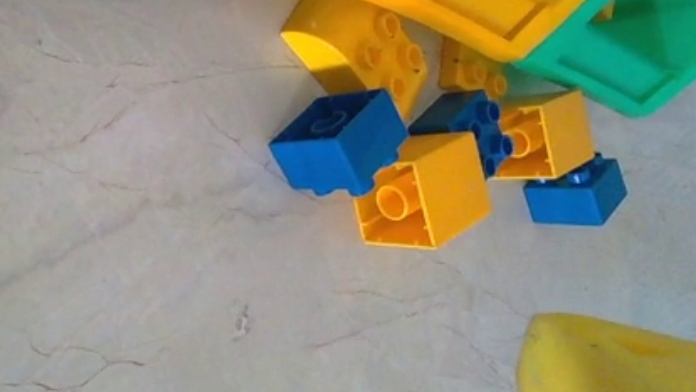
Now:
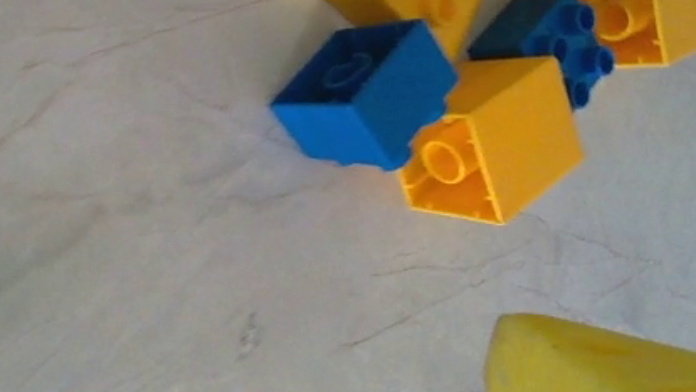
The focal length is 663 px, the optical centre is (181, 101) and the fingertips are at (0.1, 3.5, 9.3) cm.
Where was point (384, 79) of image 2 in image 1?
[357, 126]
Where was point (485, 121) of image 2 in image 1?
[425, 169]
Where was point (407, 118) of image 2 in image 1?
[372, 157]
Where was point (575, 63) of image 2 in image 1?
[486, 144]
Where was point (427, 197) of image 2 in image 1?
[378, 233]
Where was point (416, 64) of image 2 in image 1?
[380, 118]
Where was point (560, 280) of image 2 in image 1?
[473, 324]
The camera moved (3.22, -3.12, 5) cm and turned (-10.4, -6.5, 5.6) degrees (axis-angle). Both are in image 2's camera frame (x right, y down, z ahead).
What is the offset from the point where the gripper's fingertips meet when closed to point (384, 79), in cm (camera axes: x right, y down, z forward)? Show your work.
Same point in image 1: (357, 126)
Lens distortion: small
With the camera's turn undone = (357, 126) rotated by (10.4, 6.5, -5.6) degrees = (439, -18)
Shift in y = -18 - 79 = -97 px
Pixels from centre = -18 - 101 = -119 px
Depth = (focal length · move down - pixels from centre · move ahead) / shift = (663 · (-3.12) - (-119) · 5) / (-97) = (-2068.56 - (-595)) / (-97) = -1473.56 / (-97) = 15.2 cm
Right of the camera = (x - centre x) · depth / focal length = (384 - 181) · 15.2 / 663 = 4.7 cm
Down from the camera = (y - centre y) · depth / focal length = (79 - 101) · 15.2 / 663 = -0.5 cm
Offset = (right, down, depth) - fingertips = (4.7, -0.5, 15.2) - (0.1, 3.5, 9.3) = (4.6, -4.0, 5.9) cm
Is that point where the fingertips would close? no
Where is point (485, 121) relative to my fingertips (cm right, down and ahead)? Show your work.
Same point in image 1: (425, 169)
Lens distortion: small
With the camera's turn undone = (425, 169) rotated by (10.4, 6.5, -5.6) degrees = (515, 20)
Shift in y = 20 - 121 = -101 px
Pixels from centre = 20 - 101 = -81 px
Depth = (focal length · move down - pixels from centre · move ahead) / shift = (663 · (-3.12) - (-81) · 5) / (-101) = (-2068.56 - (-405)) / (-101) = -1663.56 / (-101) = 16.5 cm
Right of the camera = (x - centre x) · depth / focal length = (485 - 181) · 16.5 / 663 = 7.6 cm
Down from the camera = (y - centre y) · depth / focal length = (121 - 101) · 16.5 / 663 = 0.5 cm
Offset = (right, down, depth) - fingertips = (7.6, 0.5, 16.5) - (0.1, 3.5, 9.3) = (7.5, -3.0, 7.2) cm
Is that point where the fingertips would close? no
